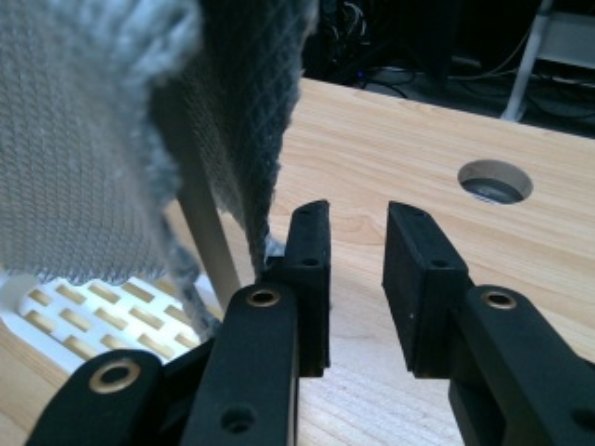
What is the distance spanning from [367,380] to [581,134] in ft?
5.035

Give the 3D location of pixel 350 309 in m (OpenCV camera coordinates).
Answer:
(0.028, 0.045, 0.210)

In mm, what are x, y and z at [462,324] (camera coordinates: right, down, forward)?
(29, 18, 70)

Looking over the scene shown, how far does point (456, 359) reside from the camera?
0.075 m

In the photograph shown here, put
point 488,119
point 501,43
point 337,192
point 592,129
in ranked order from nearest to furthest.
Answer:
point 337,192, point 488,119, point 592,129, point 501,43

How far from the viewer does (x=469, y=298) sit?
2.74 inches

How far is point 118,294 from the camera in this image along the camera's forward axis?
0.216 m

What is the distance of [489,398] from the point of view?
2.60 inches

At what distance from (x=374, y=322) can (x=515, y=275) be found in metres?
0.084

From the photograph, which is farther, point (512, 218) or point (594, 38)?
point (594, 38)

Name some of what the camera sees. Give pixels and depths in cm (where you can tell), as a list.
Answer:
- cloth (52, 140)
- tray (88, 314): 21.0 cm

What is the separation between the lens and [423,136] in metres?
0.318

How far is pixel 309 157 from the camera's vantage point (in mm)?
312

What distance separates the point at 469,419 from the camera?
0.067 meters

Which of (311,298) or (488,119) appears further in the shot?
(488,119)

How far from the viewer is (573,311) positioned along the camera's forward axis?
0.639 ft

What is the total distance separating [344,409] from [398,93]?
1.645 m

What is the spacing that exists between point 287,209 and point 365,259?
0.067 meters
